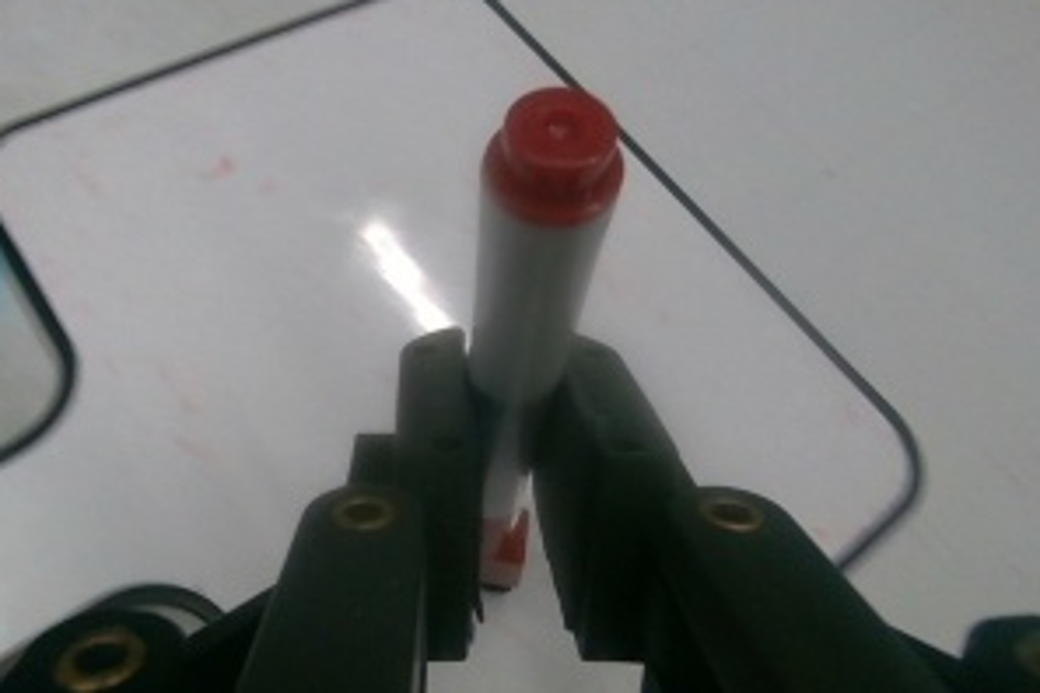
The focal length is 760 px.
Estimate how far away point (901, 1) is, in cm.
27.5
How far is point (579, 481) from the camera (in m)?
0.082
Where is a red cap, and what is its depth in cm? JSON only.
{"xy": [551, 162], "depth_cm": 6.5}
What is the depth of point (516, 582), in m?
0.159
